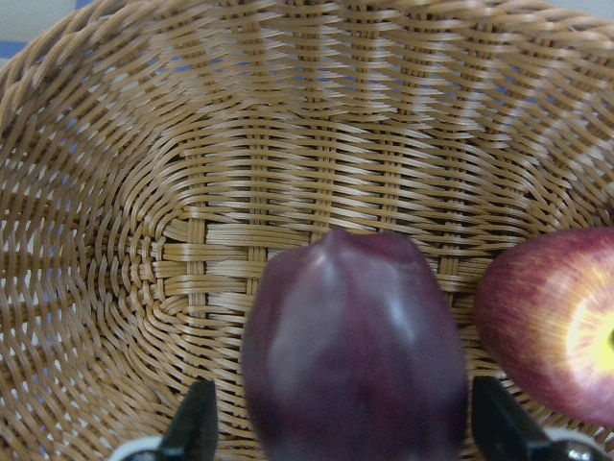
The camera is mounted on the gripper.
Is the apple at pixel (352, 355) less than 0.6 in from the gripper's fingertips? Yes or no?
no

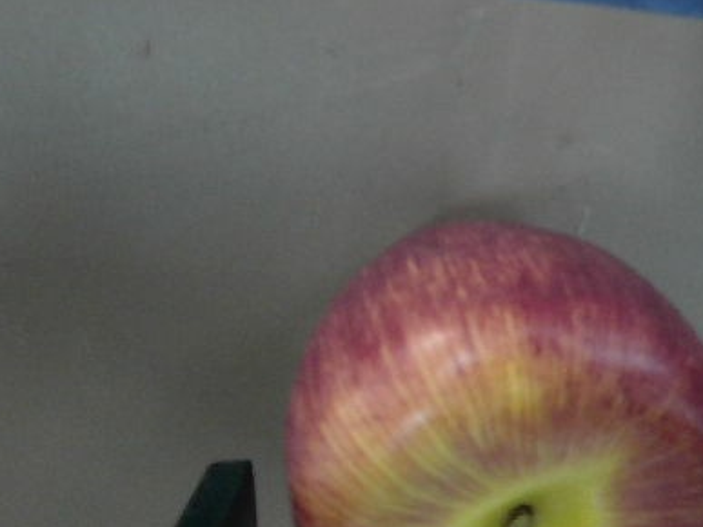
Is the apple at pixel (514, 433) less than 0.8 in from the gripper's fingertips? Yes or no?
no

